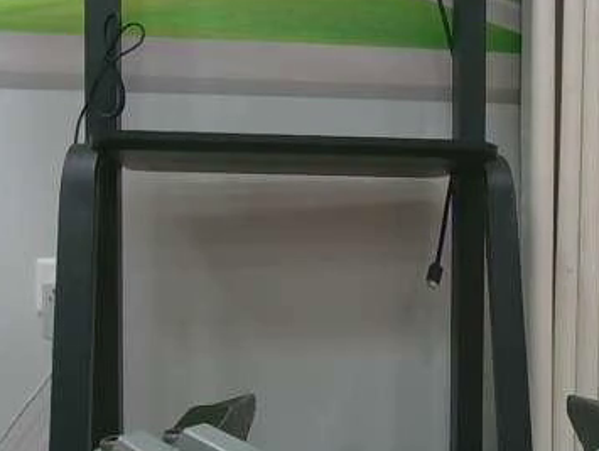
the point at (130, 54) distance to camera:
108.4 cm
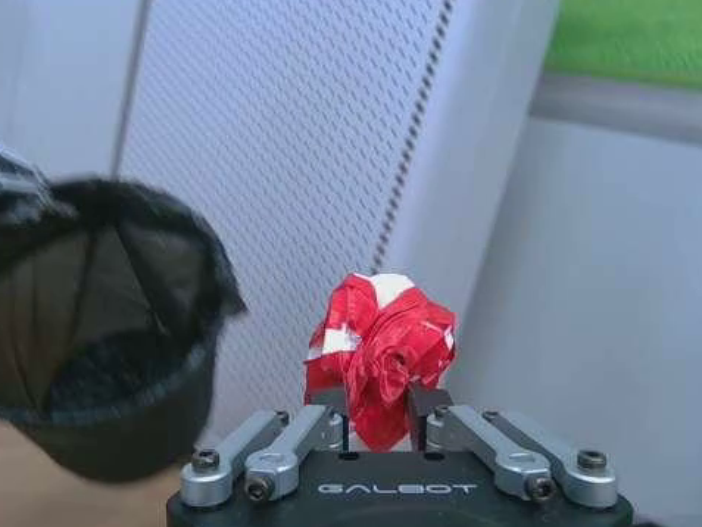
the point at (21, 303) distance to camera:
53.8 cm
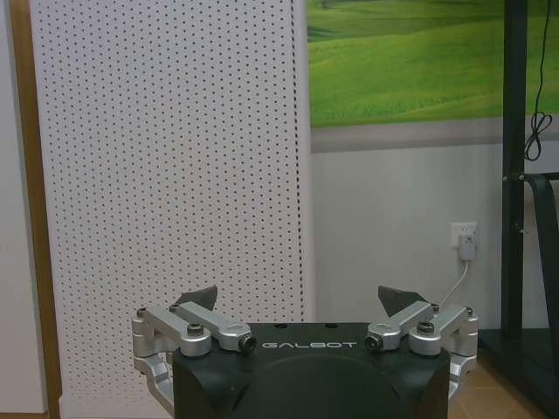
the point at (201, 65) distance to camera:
66.1 cm
